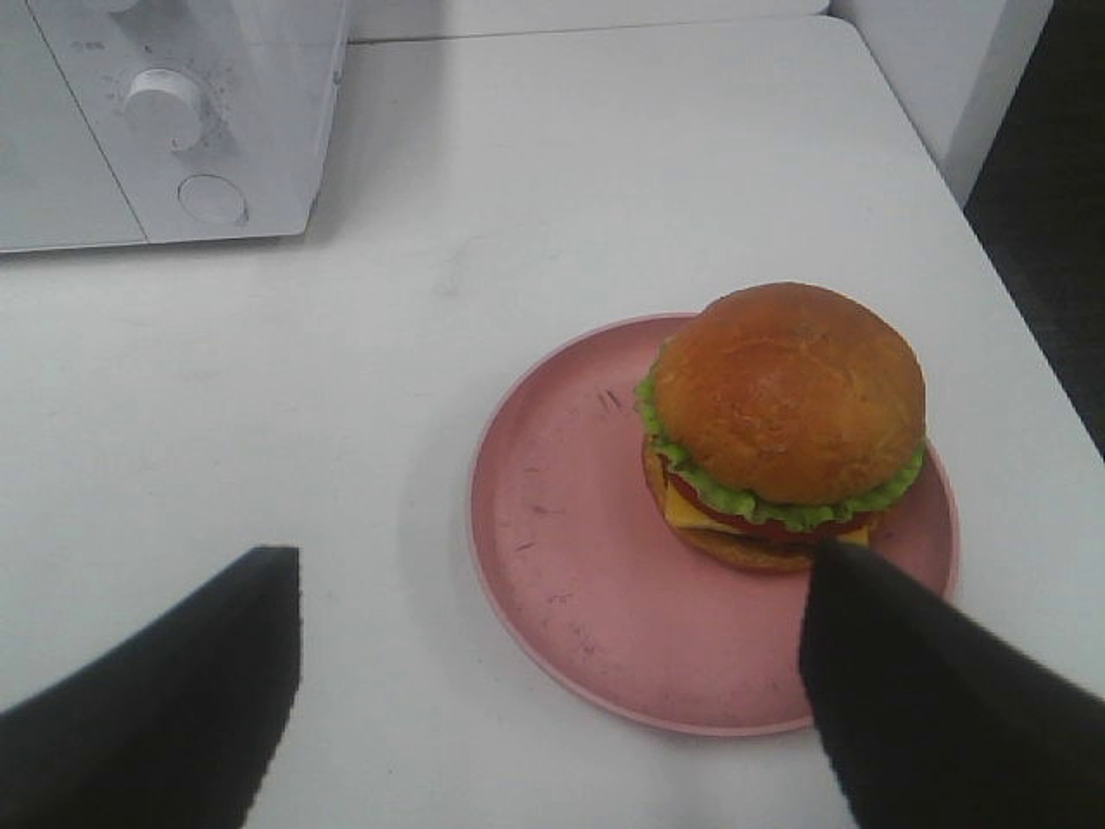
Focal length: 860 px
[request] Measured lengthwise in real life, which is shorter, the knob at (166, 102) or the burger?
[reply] The knob.
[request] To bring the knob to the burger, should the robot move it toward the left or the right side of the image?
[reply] Right.
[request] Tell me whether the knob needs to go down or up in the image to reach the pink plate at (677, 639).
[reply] Down.
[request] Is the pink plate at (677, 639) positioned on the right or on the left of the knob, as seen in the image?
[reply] Right.
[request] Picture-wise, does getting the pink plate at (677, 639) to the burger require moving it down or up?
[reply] Up.
